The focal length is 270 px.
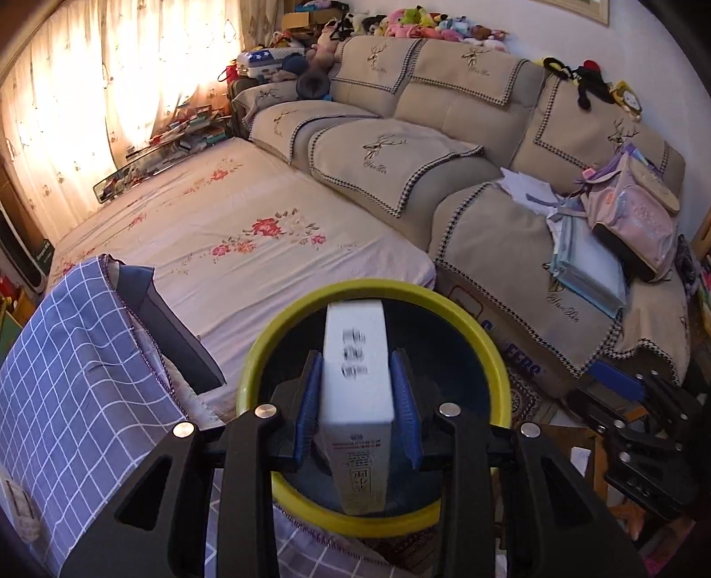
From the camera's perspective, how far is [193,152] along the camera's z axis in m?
1.68

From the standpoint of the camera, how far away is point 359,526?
0.465ft

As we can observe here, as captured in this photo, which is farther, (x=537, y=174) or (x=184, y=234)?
(x=184, y=234)

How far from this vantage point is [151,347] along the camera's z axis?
22.2 centimetres

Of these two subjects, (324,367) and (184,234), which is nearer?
(324,367)

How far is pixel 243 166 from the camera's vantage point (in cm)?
145.6

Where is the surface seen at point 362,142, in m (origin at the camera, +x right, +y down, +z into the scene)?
(0.037, -0.602, 0.974)

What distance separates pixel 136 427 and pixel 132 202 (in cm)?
193.8

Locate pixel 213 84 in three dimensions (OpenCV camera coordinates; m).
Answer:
(-1.239, -1.857, 1.653)

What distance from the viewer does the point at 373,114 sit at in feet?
4.46

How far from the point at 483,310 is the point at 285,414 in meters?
0.90

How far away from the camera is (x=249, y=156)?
1.55m

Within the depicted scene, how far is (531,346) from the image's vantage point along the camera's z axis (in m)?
0.73

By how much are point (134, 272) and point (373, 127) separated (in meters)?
1.09

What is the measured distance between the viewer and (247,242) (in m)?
1.02

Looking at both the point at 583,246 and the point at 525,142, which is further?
the point at 525,142

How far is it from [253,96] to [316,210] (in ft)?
3.67

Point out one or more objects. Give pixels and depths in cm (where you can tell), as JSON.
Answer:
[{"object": "pink backpack", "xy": [631, 217]}, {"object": "beige sofa", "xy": [445, 156], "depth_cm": 87.3}, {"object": "white carton", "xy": [356, 377], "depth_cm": 10.5}, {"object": "floral sheet", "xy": [249, 231], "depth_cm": 105.8}, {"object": "blue checked cloth", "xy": [66, 365]}]
